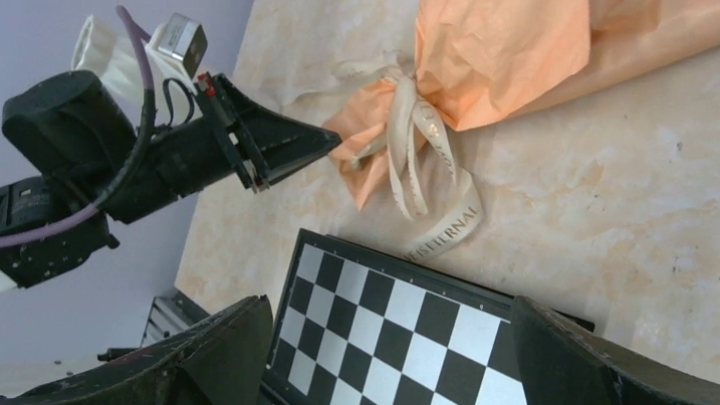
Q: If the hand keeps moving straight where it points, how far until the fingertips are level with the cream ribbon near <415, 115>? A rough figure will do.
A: 251 mm
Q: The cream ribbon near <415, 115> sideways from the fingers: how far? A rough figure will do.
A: Right: 19 mm
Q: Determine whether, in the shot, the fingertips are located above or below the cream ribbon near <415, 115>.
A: Below
